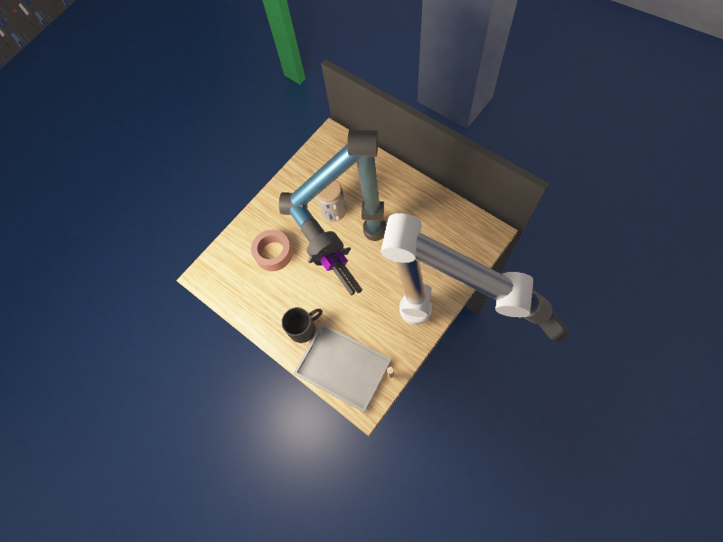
<question>Is the distance from the camera to the spot at (173, 254) greater than the distance to the tray seen at (342, 367)? Format: JSON</question>
<answer>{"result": true}</answer>
<question>Check if the jar seen at (332, 202) is closer to camera than the spot at (319, 235). Format: JSON</question>
<answer>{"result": false}</answer>
<question>What distance is the mug seen at (299, 323) from the camera at (meters)? A rough figure will do. Format: JSON</question>
<answer>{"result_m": 1.4}</answer>
